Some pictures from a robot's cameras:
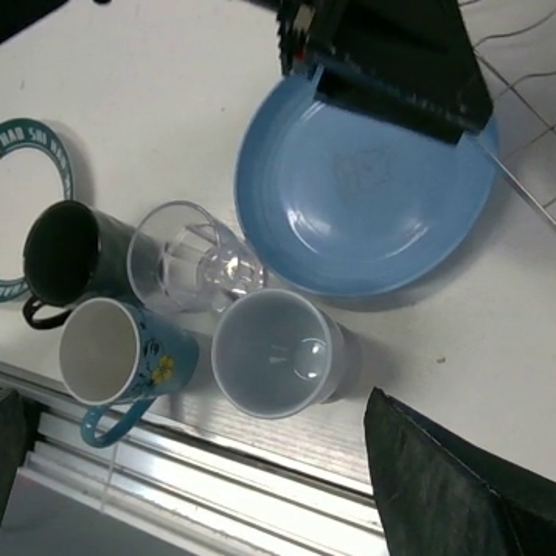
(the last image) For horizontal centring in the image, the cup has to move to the right.
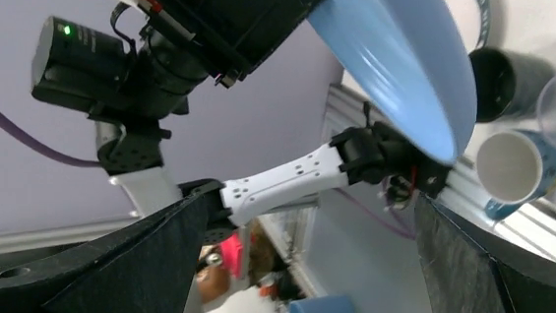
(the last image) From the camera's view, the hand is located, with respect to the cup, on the left.
